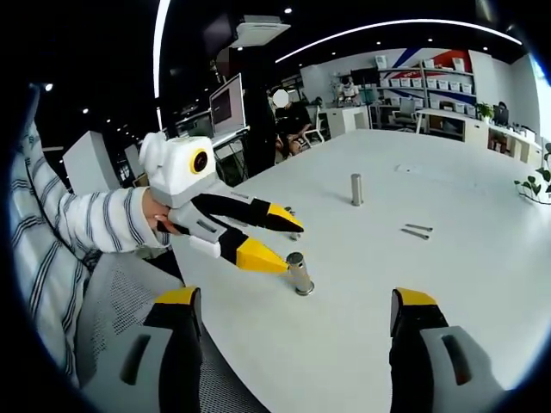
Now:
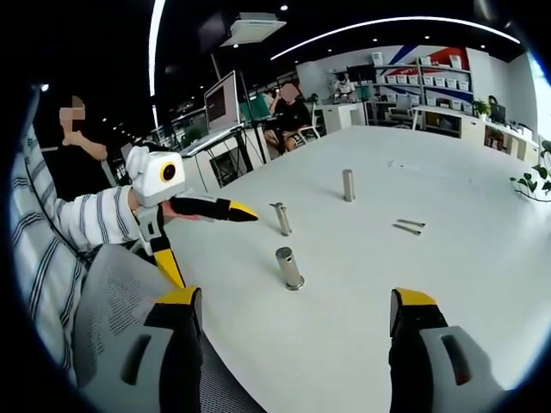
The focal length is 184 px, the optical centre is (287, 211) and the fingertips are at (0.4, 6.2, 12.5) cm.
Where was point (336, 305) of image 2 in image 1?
[344, 309]
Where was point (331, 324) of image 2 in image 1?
[340, 329]
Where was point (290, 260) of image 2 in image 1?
[301, 265]
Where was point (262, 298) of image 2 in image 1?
[271, 303]
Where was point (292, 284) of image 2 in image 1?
[302, 289]
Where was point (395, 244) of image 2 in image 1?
[402, 249]
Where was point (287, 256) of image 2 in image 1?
[298, 262]
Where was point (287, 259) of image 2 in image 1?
[298, 264]
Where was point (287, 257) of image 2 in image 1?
[299, 263]
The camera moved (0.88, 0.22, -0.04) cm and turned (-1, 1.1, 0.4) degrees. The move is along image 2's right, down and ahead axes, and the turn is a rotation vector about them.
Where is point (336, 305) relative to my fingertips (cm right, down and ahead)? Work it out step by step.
Match in image 1: (344, 309)
Lens distortion: too large to triangulate
Depth by eye: about 19.5 cm
Right of the camera: about 5.9 cm
Down from the camera: about 11.2 cm
From the fingertips = (right, down, depth) - fingertips = (5.9, 11.2, 19.5) - (0.4, 6.2, 12.5) = (5.5, 5.0, 7.0) cm
Between the fingers? no
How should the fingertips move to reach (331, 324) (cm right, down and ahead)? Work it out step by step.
Match in image 1: (340, 329)
Lens distortion: too large to triangulate
Depth by eye: about 17.5 cm
Right of the camera: about 5.0 cm
Down from the camera: about 12.8 cm
From the fingertips = (right, down, depth) - fingertips = (5.0, 12.8, 17.5) - (0.4, 6.2, 12.5) = (4.6, 6.6, 5.0) cm
Between the fingers? no
